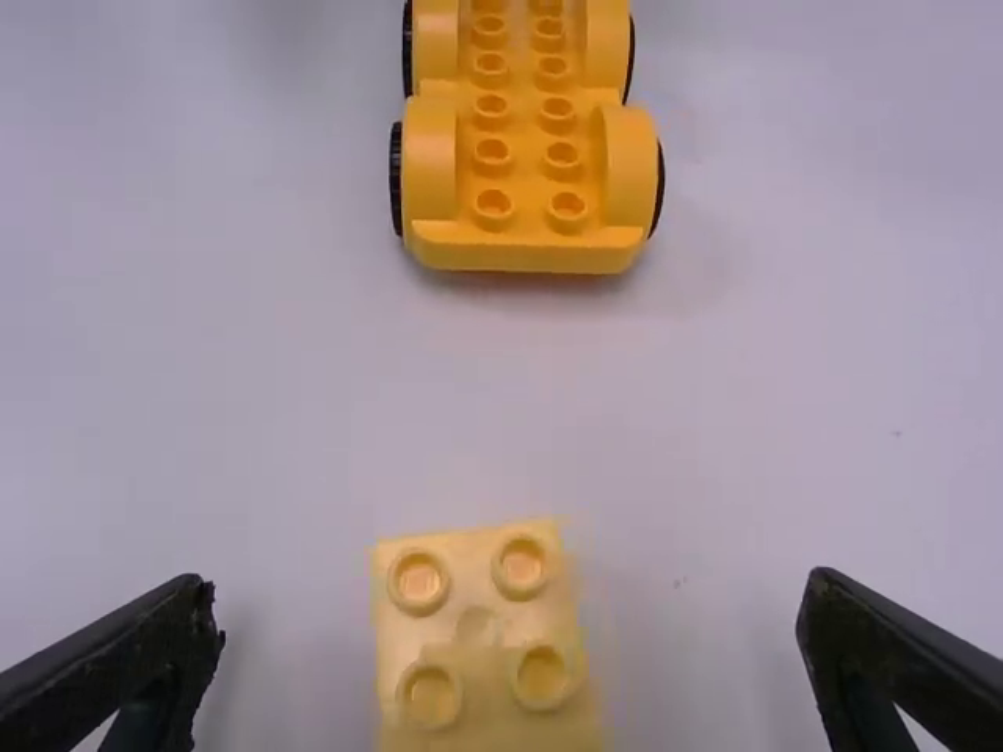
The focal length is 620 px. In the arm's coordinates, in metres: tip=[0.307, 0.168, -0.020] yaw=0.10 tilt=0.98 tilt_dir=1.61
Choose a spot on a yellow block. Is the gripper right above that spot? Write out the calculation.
Yellow block: pixel (481, 666)
Where the gripper would land: (507, 608)
Gap right in the picture: about -0.005 m
Gap up in the picture: about -0.009 m
Picture right, in the arm's axes = (cos(yaw), sin(yaw)) = (cos(0.10), sin(0.10)) = (0.995, 0.100)
Picture up, in the arm's axes = (-sin(yaw), cos(yaw)) = (-0.100, 0.995)
Move = gap right * picture right + gap up * picture up = -0.005 * (0.995, 0.100) + (-0.009) * (-0.100, 0.995) = (-0.004, -0.009) m
Target = tip + move = (0.307, 0.168) + (-0.004, -0.009) = (0.303, 0.159) m
Length of the move = sqrt((-0.004)^2 + (-0.009)^2) = 0.010 m
Lined up (within 0.02 m)? 0.010 < 0.02, so yes
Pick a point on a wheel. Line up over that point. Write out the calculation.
Wheel: pixel (395, 129)
Where the gripper would land: (507, 608)
Gap right in the picture: about -0.025 m
Gap up in the picture: about 0.098 m
Picture right, in the arm's axes = (cos(yaw), sin(yaw)) = (cos(0.10), sin(0.10)) = (0.995, 0.100)
Picture up, in the arm's axes = (-sin(yaw), cos(yaw)) = (-0.100, 0.995)
Move = gap right * picture right + gap up * picture up = -0.025 * (0.995, 0.100) + 0.098 * (-0.100, 0.995) = (-0.035, 0.095) m
Target = tip + move = (0.307, 0.168) + (-0.035, 0.095) = (0.272, 0.263) m
Length of the move = sqrt((-0.035)^2 + 0.095^2) = 0.101 m
Lined up already (within 0.02 m)? 0.101 >= 0.02, so no
